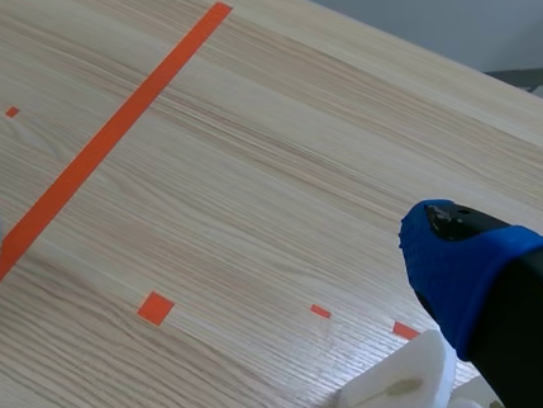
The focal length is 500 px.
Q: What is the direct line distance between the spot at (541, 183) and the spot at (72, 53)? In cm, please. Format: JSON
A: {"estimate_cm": 45.9}
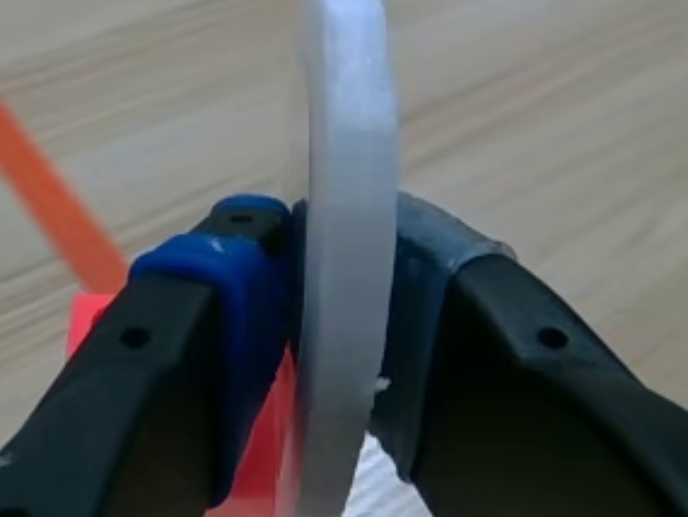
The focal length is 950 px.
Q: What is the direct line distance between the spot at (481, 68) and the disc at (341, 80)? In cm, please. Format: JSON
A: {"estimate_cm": 36.1}
